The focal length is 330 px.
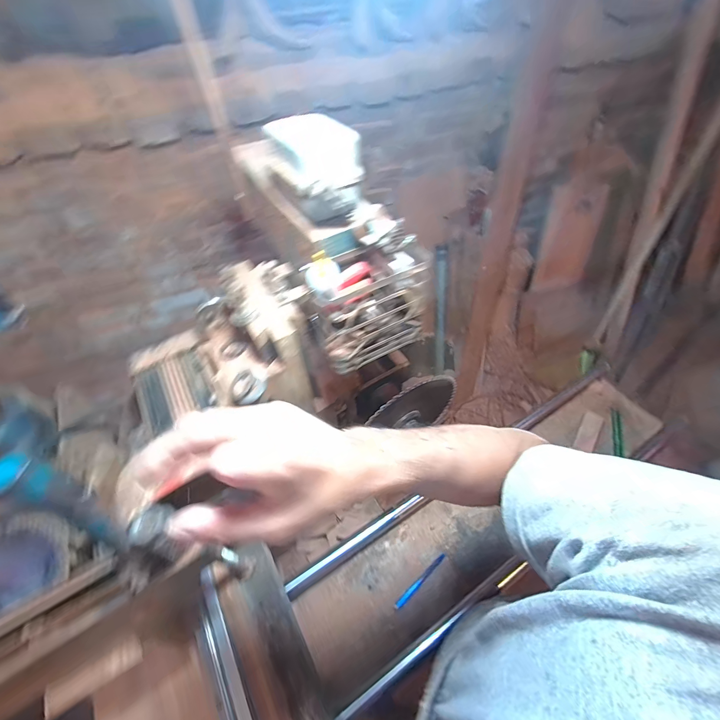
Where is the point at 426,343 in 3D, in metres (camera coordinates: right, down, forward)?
(0.306, -0.077, 1.539)

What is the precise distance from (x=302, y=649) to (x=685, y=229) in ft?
6.700

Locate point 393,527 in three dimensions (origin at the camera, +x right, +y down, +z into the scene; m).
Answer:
(0.073, 0.363, 0.723)

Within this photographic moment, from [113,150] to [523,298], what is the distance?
5.411ft

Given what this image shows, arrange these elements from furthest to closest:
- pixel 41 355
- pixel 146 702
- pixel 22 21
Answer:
pixel 41 355
pixel 22 21
pixel 146 702

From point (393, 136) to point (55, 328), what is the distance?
1.304m

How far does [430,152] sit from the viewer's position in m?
1.152

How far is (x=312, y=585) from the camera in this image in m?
0.667

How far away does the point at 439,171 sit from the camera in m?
1.209

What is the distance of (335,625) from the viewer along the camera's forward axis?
62.6 centimetres

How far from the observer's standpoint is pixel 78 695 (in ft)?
1.242

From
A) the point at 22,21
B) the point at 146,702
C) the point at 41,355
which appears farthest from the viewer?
the point at 41,355

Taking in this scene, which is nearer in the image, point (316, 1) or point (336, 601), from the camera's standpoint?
point (336, 601)

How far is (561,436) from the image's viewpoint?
820 mm

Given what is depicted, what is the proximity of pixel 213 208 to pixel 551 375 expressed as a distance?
66.17 inches

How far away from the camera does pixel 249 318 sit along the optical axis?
1.751 ft

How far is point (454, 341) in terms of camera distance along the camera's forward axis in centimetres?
153.0

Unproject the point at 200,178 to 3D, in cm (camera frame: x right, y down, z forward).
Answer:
(-45.9, -52.2, 95.5)

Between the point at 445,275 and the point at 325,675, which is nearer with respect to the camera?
the point at 325,675

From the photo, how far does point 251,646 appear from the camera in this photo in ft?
1.604

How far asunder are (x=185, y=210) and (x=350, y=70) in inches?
23.93

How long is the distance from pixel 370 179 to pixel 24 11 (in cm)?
89.3

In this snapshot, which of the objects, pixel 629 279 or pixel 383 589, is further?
pixel 629 279
